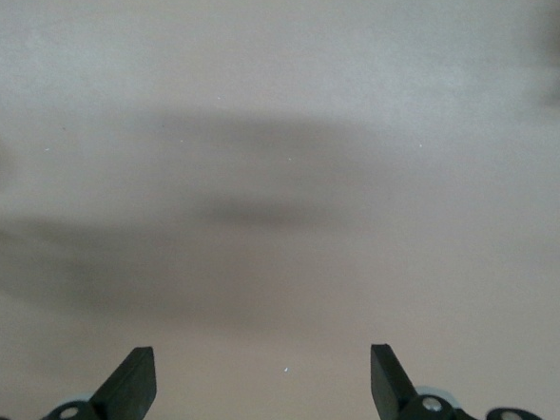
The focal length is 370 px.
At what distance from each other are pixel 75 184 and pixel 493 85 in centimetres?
52.6

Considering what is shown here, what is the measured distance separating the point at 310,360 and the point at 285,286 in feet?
0.391

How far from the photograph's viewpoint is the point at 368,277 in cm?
46.9

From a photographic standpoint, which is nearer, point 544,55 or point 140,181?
point 544,55

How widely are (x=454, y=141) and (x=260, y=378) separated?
1.363ft

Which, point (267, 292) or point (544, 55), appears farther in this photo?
point (267, 292)

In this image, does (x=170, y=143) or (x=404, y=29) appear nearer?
(x=404, y=29)

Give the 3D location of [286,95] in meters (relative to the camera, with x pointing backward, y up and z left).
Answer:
(-0.426, 0.132, -0.008)

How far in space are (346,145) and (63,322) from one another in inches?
19.58

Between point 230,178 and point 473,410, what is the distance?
0.462 metres

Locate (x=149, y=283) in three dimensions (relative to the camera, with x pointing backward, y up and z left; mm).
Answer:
(-521, -104, 184)

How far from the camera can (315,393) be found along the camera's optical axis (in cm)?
52.8

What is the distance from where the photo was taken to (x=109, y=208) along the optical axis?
50.0 centimetres

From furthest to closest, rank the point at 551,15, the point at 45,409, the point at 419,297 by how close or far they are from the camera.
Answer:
the point at 45,409 → the point at 419,297 → the point at 551,15

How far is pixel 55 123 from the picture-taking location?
1.571 feet

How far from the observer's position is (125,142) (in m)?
0.471

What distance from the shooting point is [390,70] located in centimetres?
40.2

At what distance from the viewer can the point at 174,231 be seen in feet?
1.619

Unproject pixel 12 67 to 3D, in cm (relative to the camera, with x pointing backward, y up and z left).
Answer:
(-46.8, 17.8, 33.5)

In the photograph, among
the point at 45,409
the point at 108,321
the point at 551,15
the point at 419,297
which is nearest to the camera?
the point at 551,15

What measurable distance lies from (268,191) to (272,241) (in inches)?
2.62

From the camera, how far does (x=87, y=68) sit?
454 millimetres

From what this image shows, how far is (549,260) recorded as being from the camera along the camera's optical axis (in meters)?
0.428
